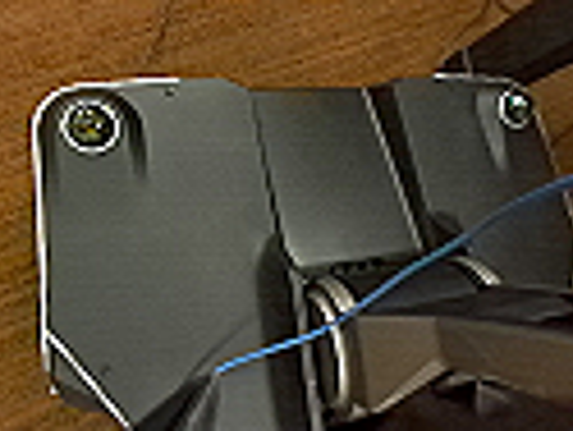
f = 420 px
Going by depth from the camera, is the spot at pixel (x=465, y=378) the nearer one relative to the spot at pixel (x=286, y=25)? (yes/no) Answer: Yes
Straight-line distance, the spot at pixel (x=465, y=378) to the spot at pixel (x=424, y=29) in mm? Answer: approx 804 mm
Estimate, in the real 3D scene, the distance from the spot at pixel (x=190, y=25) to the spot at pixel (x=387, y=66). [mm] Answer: It comes to 397 mm.
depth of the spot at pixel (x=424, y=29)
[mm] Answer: About 888 mm from the camera.
